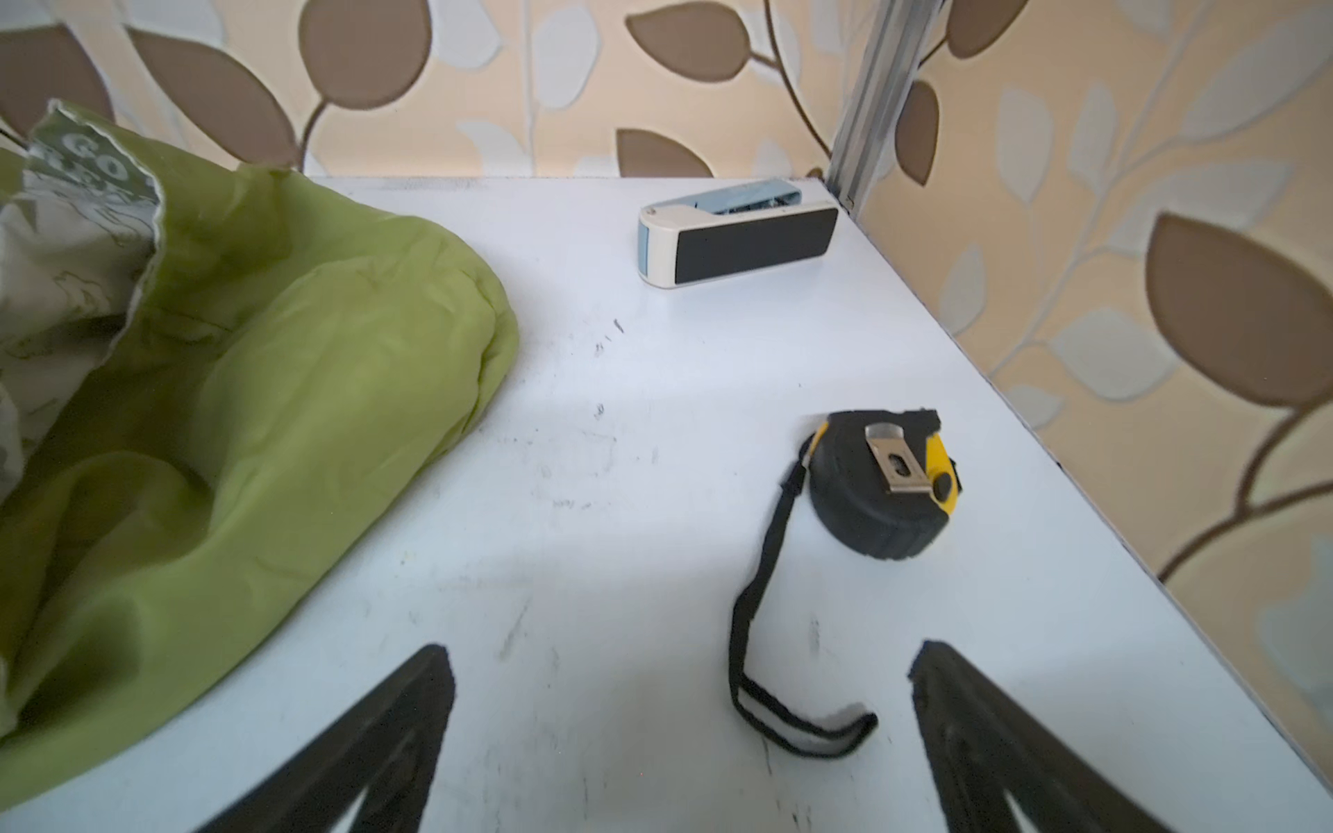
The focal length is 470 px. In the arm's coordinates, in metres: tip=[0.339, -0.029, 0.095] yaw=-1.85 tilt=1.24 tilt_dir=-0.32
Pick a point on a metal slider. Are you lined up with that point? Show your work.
Metal slider: at (904, 475)
Going straight down, the gripper lands at: (649, 756)
Error right in the image ≈ 0.105 m
Error up in the image ≈ 0.090 m
Image right, in the arm's axes = (cos(yaw), sin(yaw)) = (cos(-1.85), sin(-1.85)) = (-0.276, -0.961)
Image up, in the arm's axes = (-sin(yaw), cos(yaw)) = (0.961, -0.276)
Move = error right × image right + error up × image up = 0.105 × (-0.276, -0.961) + 0.090 × (0.961, -0.276) = (0.058, -0.126) m
Target = tip + move = (0.339, -0.029) + (0.058, -0.126) = (0.397, -0.155) m
Length of the move = √(0.058² + (-0.126)²) = 0.139 m
Lined up (within 0.02 m)? 0.139 ≥ 0.02, so no
